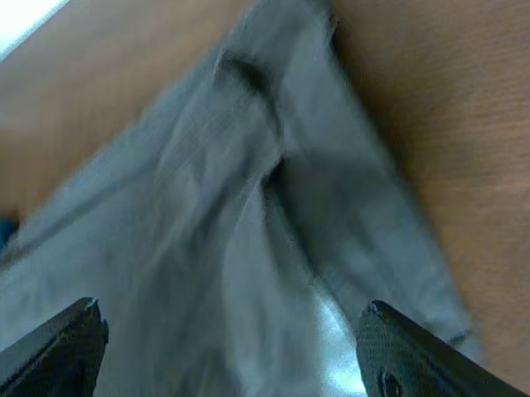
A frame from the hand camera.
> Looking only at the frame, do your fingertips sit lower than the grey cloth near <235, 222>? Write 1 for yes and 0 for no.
1
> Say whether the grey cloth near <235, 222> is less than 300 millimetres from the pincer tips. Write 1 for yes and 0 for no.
1
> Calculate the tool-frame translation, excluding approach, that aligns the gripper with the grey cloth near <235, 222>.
right: 2 millimetres / down: 47 millimetres
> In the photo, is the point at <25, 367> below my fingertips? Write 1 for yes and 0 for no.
1
